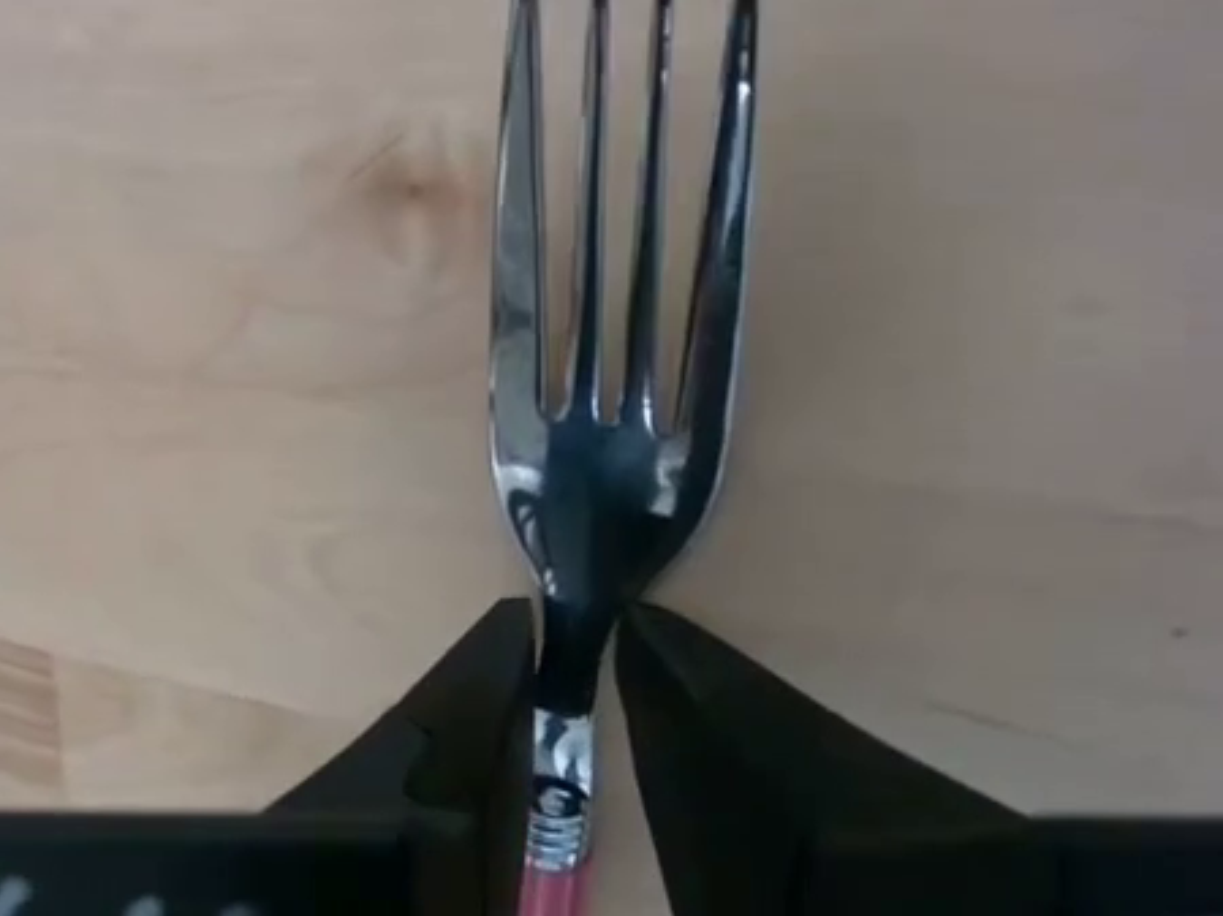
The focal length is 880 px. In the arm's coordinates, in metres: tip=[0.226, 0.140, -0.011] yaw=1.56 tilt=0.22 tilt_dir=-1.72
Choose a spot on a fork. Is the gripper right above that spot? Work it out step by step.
Fork: at (604, 498)
Going straight down, the gripper lands at: (577, 630)
Gap right in the picture ≈ 0.004 m
Gap up in the picture ≈ 0.020 m
Picture right, in the arm's axes = (cos(yaw), sin(yaw)) = (cos(1.56), sin(1.56)) = (0.011, 1.000)
Picture up, in the arm's axes = (-sin(yaw), cos(yaw)) = (-1.000, 0.011)
Move = gap right × picture right + gap up × picture up = 0.004 × (0.011, 1.000) + 0.020 × (-1.000, 0.011) = (-0.020, 0.004) m
Goal = tip + move = (0.226, 0.140) + (-0.020, 0.004) = (0.206, 0.144) m
Distance to move = √((-0.020)² + 0.004²) = 0.02040 m
Lined up (within 0.02 m)? 0.02040 ≥ 0.02, so no
